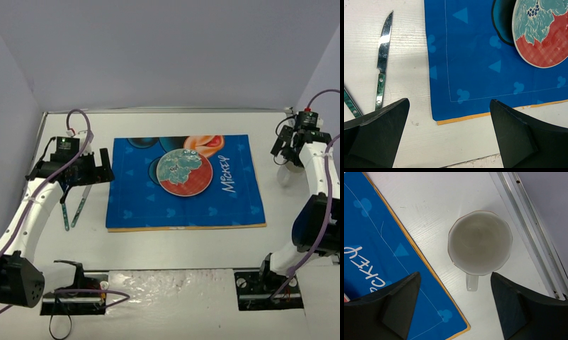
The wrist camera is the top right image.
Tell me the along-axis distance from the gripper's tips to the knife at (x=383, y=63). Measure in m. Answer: ~0.120m
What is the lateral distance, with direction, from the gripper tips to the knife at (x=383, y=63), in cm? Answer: 13.5cm to the left
